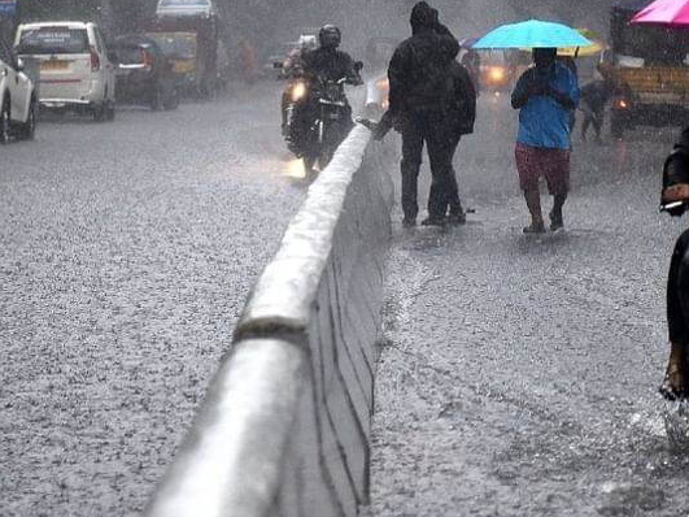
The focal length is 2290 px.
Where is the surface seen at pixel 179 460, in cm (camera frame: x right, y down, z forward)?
(-25, 31, 349)

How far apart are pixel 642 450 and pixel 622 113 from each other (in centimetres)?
3030

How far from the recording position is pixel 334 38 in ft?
75.6

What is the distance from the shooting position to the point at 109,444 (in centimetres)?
792

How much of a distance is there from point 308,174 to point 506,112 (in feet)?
92.0

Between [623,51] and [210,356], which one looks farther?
[623,51]

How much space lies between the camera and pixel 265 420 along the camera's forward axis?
390cm

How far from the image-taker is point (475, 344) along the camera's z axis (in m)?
10.5

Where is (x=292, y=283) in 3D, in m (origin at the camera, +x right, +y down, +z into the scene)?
(-0.14, 0.07, 6.20)

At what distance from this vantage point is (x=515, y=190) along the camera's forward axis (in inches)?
894

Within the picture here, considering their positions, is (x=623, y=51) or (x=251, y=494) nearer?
(x=251, y=494)

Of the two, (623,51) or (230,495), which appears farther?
(623,51)

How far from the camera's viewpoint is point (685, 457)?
7.48 m

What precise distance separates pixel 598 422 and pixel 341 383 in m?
1.86

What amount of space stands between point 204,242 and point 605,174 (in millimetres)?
11260

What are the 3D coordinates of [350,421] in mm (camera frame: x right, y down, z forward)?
(19, 465, 6521)

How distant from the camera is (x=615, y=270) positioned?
558 inches

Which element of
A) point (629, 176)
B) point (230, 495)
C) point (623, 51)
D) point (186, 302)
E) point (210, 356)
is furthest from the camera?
point (623, 51)

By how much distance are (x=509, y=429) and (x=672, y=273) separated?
851 mm

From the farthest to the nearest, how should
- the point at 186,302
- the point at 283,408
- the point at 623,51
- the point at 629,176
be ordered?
1. the point at 623,51
2. the point at 629,176
3. the point at 186,302
4. the point at 283,408

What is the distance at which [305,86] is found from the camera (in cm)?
2398

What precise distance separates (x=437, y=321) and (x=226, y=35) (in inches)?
2567

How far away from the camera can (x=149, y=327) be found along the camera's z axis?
1114 centimetres
